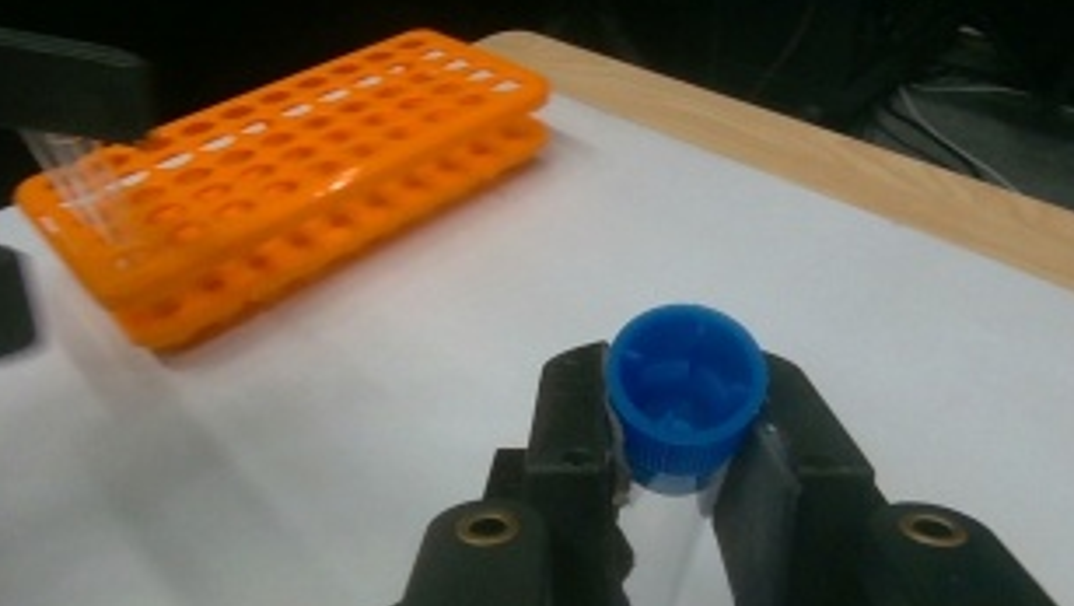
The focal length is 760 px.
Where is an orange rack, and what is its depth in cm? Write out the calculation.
Position in the image: (211, 215)
Opposite edges: (77, 275), (543, 83)
Span in pixels = √((543 − 77)² + (275 − 83)²) = 504 px
Real span ≈ 23.7 cm
Distance = focal length × real span / span in pixels = 760 × 23.7 / 504 = 35.7 cm
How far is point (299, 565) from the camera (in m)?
0.258
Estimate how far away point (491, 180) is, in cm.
42.4
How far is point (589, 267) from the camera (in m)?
0.365
